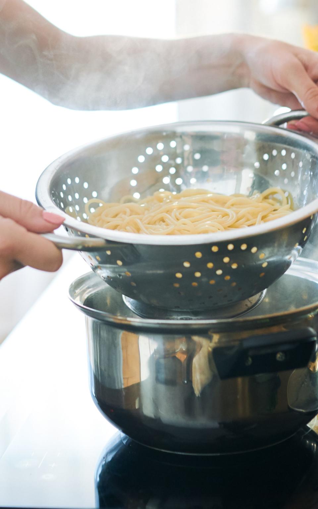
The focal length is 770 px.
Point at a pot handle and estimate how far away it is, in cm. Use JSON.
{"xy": [266, 353], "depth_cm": 62.2}
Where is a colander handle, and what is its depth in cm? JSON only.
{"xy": [77, 242], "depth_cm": 60.8}
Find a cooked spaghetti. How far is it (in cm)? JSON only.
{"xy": [187, 212], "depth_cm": 78.7}
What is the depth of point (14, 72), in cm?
87.4
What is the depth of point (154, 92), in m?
0.938
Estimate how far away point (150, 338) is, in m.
0.637
